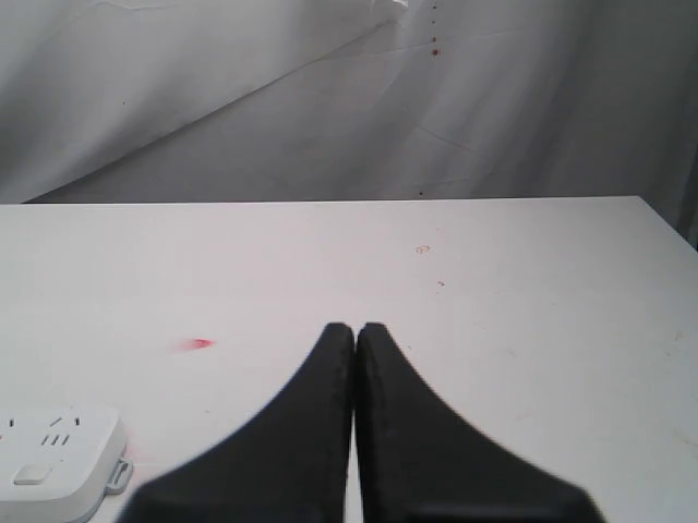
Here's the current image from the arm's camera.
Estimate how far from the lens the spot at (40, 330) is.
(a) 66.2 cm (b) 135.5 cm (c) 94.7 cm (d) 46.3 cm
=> d
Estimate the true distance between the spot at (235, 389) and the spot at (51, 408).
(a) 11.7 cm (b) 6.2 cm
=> a
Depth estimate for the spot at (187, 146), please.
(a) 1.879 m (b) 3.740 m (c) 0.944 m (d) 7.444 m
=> c
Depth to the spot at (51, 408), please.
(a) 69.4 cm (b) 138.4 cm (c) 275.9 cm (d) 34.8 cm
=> d
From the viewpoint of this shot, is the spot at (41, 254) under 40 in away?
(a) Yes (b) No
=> a
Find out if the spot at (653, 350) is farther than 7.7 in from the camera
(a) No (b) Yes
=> b
